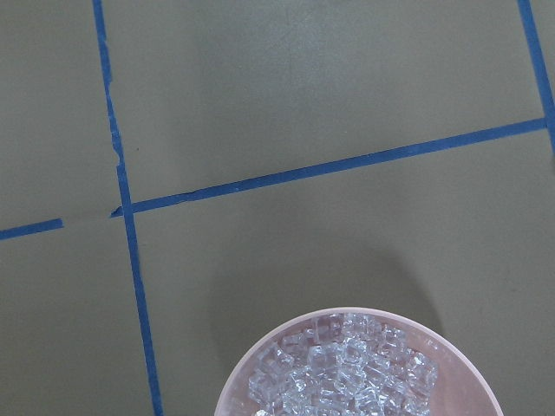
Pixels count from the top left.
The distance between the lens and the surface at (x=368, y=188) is 0.373 m.
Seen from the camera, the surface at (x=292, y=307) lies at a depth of 0.377 m.
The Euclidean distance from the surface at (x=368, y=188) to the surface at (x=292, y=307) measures 0.132 m.
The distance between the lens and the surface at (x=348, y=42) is 0.382 m.
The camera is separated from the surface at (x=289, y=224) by 0.381 m.
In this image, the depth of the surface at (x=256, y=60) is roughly 0.393 m.
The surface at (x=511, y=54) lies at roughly 0.361 m from the camera.
